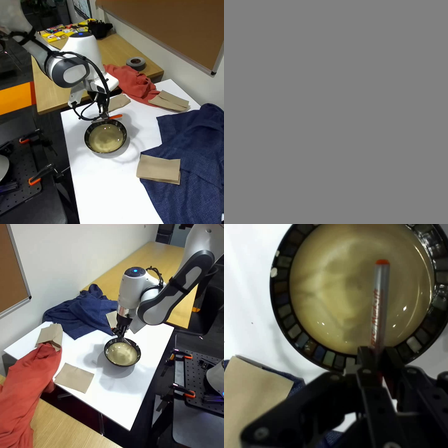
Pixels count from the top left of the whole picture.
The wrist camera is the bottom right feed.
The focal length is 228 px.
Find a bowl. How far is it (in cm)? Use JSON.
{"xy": [332, 292], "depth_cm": 29.1}
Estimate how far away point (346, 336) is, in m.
0.303
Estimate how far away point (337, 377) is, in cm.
12.0
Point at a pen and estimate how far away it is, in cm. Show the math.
Pixel: (379, 304)
Edges: (376, 355), (383, 259)
Size in the image = √((383 - 376)² + (355 - 259)²) = 96 px
Physical size ≈ 6.7 cm
Distance from the camera = focal length × physical size / size in the image = 228 × 6.7 / 96 = 15.9 cm
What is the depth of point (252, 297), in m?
0.312
